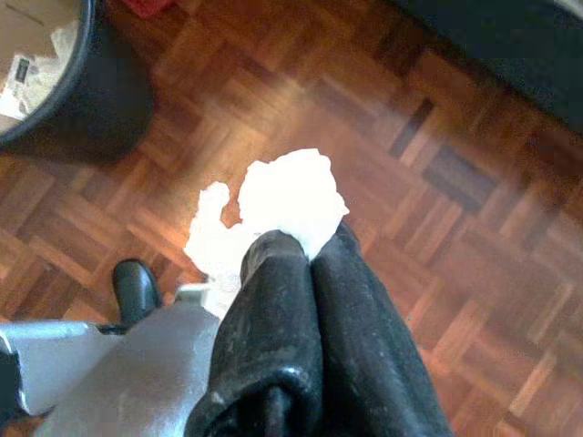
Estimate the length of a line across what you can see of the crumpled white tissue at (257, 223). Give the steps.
True span: about 4.7 cm
Edge pixels: (196, 264), (333, 175)
Apparent span = sqrt((333 - 196)^2 + (264 - 175)^2) = 163 px
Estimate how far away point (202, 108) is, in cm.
64.0
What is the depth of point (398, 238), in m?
0.658
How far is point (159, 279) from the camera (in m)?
0.635
